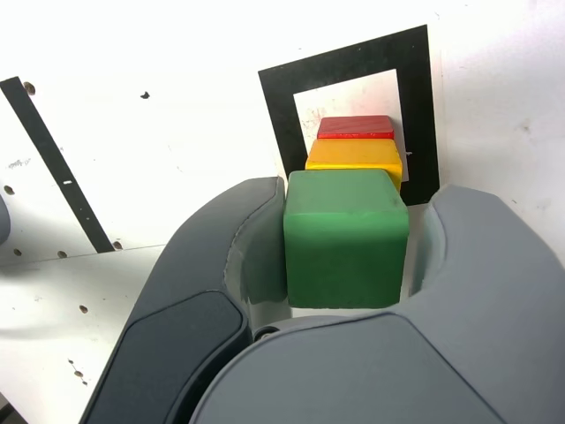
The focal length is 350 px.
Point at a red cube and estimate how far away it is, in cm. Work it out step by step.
Position in the image: (357, 128)
Edges: (319, 127), (393, 127)
Size in pixels = 393 - 319 = 74 px
Physical size ~ 4.0 cm
Distance from the camera = focal length * physical size / size in pixels = 350 * 4.0 / 74 = 18.9 cm
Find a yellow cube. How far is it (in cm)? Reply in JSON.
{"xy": [353, 157], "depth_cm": 15.2}
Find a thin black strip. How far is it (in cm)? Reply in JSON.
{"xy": [53, 159], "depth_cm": 27.1}
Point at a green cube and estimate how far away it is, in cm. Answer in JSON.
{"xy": [343, 238], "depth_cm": 10.7}
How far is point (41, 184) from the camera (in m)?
0.285
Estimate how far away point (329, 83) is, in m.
0.207
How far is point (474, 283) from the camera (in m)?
0.065
